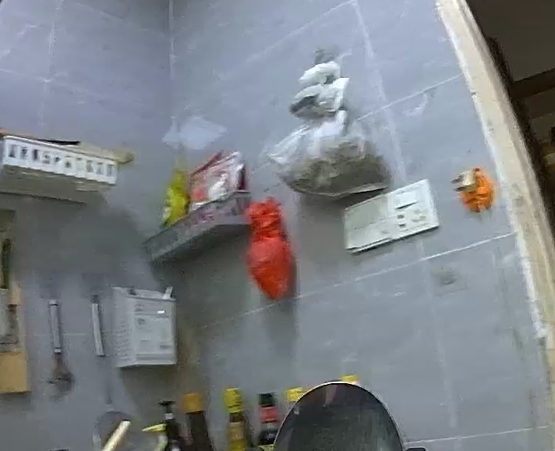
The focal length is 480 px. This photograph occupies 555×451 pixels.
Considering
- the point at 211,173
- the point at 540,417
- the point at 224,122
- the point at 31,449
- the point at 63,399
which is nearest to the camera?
the point at 540,417

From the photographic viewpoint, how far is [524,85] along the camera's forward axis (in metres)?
1.870

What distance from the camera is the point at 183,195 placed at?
107.4 cm

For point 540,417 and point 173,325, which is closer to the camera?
point 540,417

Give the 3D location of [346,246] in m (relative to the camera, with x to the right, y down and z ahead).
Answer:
(0.125, 0.037, 0.870)

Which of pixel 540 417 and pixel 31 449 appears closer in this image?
pixel 540 417

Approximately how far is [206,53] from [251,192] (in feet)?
1.587

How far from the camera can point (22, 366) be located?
29.98 inches

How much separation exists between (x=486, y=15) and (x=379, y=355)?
5.552 ft

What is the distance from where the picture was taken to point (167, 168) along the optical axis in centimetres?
122.9

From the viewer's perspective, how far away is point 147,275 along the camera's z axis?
1.064 metres

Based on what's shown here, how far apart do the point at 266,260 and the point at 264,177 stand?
219mm

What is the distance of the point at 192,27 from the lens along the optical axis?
134.1 centimetres

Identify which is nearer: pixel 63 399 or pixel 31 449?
pixel 31 449

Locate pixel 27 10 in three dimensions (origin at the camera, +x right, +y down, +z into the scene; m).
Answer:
(-0.644, -0.590, 1.035)

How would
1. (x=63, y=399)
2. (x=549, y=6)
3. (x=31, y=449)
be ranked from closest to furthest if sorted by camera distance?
(x=31, y=449)
(x=63, y=399)
(x=549, y=6)

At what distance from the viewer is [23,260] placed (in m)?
0.851

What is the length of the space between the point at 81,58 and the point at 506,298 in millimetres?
1117

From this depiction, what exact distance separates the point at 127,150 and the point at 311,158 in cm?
53.7

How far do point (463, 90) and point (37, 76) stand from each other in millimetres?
921

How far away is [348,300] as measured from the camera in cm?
84.9

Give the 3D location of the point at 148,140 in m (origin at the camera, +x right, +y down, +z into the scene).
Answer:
(-0.334, -0.232, 1.212)

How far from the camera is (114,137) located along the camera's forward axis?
1.130 metres
